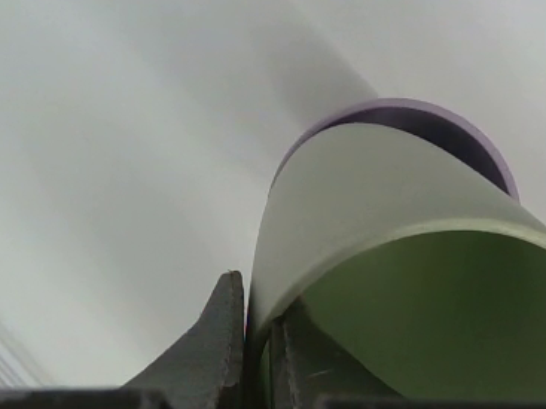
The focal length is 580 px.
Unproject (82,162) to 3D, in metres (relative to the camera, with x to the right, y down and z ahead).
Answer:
(-0.130, -0.028, 0.395)

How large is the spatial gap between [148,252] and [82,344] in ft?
0.29

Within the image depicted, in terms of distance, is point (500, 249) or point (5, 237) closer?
point (500, 249)

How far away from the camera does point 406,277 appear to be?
0.18 meters

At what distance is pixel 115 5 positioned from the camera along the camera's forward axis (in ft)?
1.24

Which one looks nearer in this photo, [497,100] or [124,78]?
[497,100]

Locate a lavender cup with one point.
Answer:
(445,119)

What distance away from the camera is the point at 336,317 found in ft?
0.59

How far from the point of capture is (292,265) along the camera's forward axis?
114 millimetres

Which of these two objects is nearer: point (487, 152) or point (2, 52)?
point (487, 152)

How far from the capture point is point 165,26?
0.37 meters

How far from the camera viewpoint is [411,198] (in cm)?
11.8

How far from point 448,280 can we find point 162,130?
24.9cm

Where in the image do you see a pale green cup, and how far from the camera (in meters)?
[423,249], 0.186 meters

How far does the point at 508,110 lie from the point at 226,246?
188 millimetres

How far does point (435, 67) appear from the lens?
33.9 centimetres

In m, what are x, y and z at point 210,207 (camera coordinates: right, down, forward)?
(-0.041, 0.002, 0.379)

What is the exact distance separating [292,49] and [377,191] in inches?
9.70

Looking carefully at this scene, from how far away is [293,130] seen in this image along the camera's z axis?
0.36 meters
